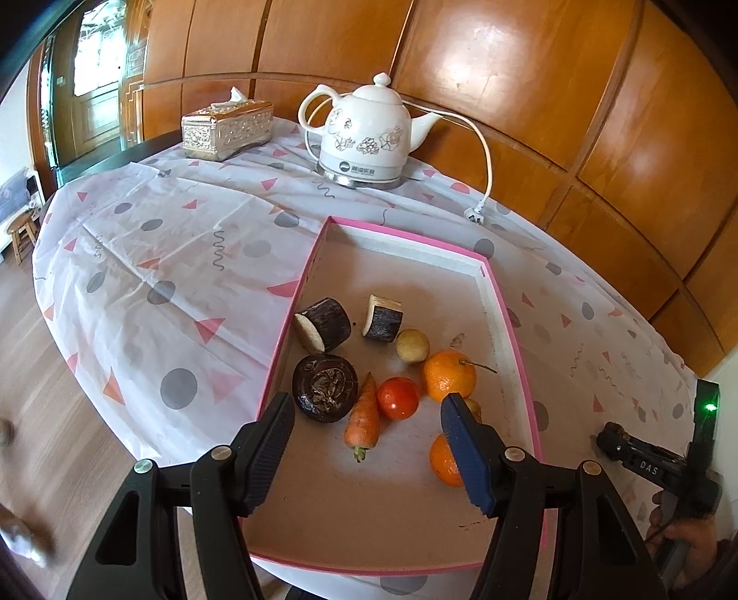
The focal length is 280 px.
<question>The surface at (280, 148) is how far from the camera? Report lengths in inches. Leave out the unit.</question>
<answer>18.7</answer>
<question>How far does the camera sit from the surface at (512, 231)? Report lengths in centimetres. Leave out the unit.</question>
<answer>45.4</answer>
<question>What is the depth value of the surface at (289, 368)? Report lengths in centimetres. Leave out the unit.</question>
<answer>19.2</answer>
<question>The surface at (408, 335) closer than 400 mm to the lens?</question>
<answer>Yep.</answer>
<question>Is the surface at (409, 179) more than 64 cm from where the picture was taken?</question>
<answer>Nope.</answer>
